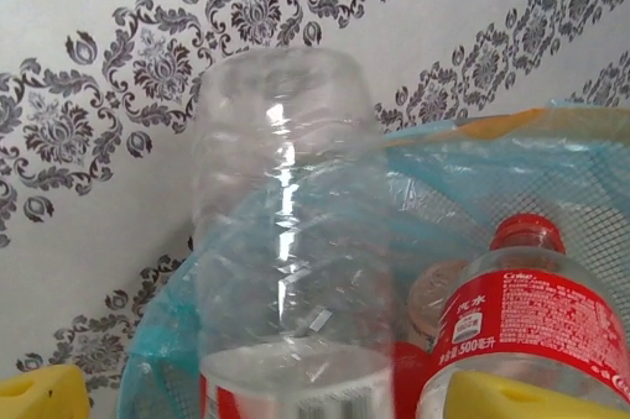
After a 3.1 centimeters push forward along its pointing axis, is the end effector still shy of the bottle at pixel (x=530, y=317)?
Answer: Yes.
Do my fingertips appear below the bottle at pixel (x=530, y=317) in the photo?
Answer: Yes.
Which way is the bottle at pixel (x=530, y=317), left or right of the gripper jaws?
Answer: right
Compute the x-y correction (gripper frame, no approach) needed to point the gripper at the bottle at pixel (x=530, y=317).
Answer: Right: 8.2 centimeters, down: 2.2 centimeters.
